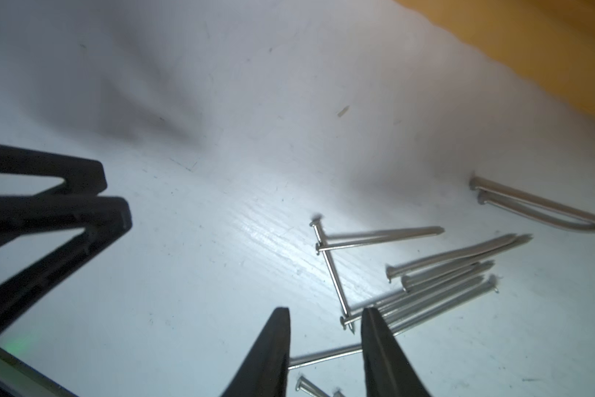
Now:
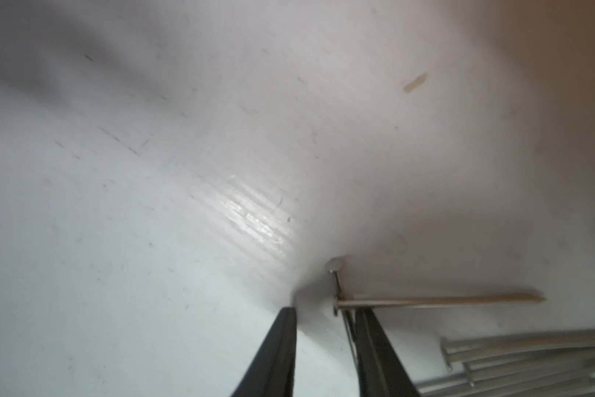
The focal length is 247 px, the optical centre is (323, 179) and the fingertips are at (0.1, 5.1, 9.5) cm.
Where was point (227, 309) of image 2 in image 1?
[251, 262]
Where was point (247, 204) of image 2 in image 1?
[257, 194]
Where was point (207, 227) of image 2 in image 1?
[234, 211]
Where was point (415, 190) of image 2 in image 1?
[352, 172]
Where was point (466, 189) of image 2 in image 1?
[381, 168]
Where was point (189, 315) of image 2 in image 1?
[226, 270]
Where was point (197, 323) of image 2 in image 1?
[232, 274]
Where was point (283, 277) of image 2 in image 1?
[284, 236]
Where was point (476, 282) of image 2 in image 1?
[399, 225]
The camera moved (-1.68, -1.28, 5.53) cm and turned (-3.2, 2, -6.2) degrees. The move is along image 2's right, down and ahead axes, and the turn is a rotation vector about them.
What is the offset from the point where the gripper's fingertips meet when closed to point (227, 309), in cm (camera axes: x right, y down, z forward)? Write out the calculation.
In image 1: (251, 262)
Lens distortion: small
With the camera's turn undone = (251, 262) rotated by (3.2, -2, 6.2) degrees = (235, 239)
Parallax in y = 239 - 309 = -70 px
Pixels from centre = 239 - 179 = 60 px
Depth = (focal length · move down - pixels from centre · move ahead) / parallax = (247 · (-1.28) - 60 · 5.53) / (-70) = (-316.16 - 331.8) / (-70) = -647.96 / (-70) = 9.3 cm
Right of the camera ≈ -3.6 cm
Down from the camera ≈ 4.6 cm
Offset = (right, down, depth) - fingertips = (-3.6, 4.6, 9.3) - (0.1, 5.1, 9.5) = (-3.7, -0.5, -0.2) cm
Between the fingers? maybe
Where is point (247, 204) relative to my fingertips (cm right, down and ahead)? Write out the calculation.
In image 1: (257, 194)
Lens distortion: small
With the camera's turn undone = (257, 194) rotated by (3.2, -2, 6.2) degrees = (247, 173)
Parallax in y = 173 - 204 = -31 px
Pixels from centre = 173 - 179 = -6 px
Depth = (focal length · move down - pixels from centre · move ahead) / parallax = (247 · (-1.28) - (-6) · 5.53) / (-31) = (-316.16 - (-33.18)) / (-31) = -282.98 / (-31) = 9.1 cm
Right of the camera = (x - centre x) · depth / focal length = (247 - 323) · 9.1 / 247 = -2.8 cm
Down from the camera = (y - centre y) · depth / focal length = (204 - 179) · 9.1 / 247 = 0.9 cm
Offset = (right, down, depth) - fingertips = (-2.8, 0.9, 9.1) - (0.1, 5.1, 9.5) = (-2.9, -4.2, -0.4) cm
Between the fingers? no
